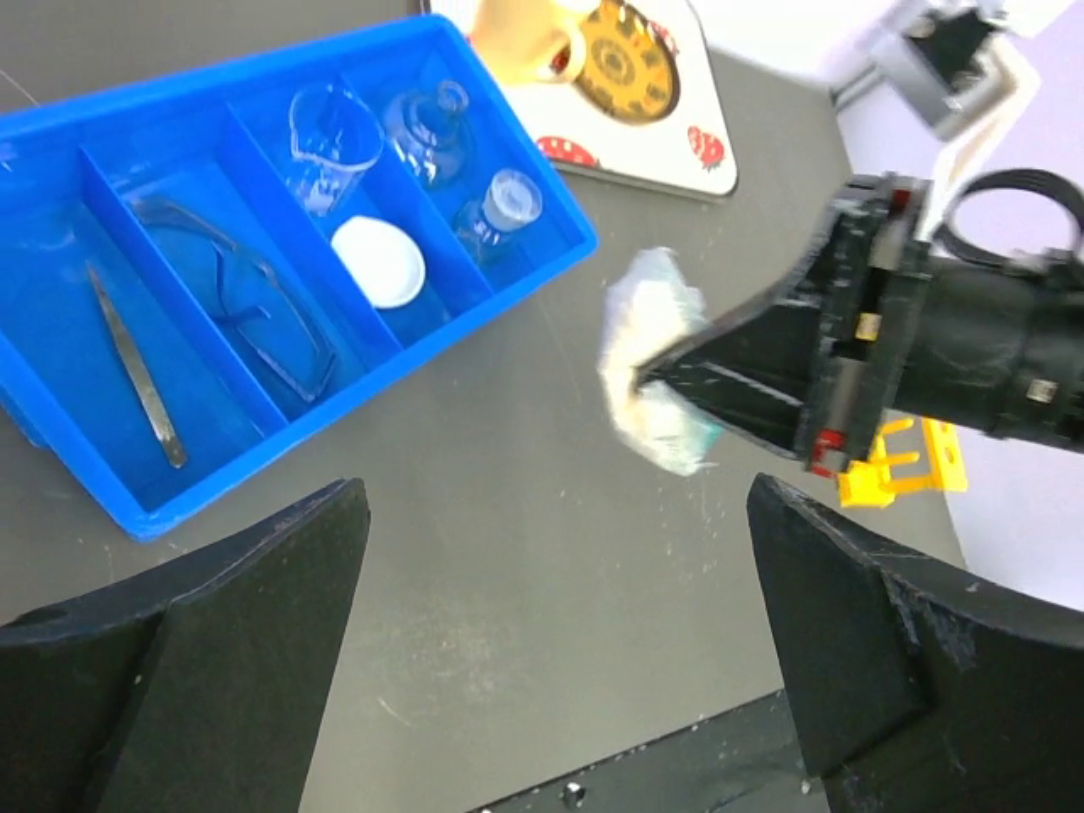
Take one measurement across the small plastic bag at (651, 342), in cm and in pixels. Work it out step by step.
Actual span ~ 9.9 cm
Edge pixels: (639, 252), (669, 470)
Apparent span = sqrt((669 - 639)**2 + (470 - 252)**2) = 220 px
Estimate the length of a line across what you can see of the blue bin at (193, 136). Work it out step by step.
Actual span ~ 19.7 cm
Edge pixels: (145, 83), (356, 406)
Apparent span = sqrt((356 - 145)**2 + (406 - 83)**2) = 386 px
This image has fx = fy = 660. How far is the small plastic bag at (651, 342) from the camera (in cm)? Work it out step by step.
Distance = focal length * actual span / apparent span = 660 * 9.9 / 220 = 29.7 cm
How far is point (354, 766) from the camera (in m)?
0.386
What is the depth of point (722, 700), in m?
0.541
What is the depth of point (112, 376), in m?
0.369
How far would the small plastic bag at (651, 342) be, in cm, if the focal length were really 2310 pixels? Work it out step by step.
Distance = focal length * actual span / apparent span = 2310 * 9.9 / 220 = 104.0 cm
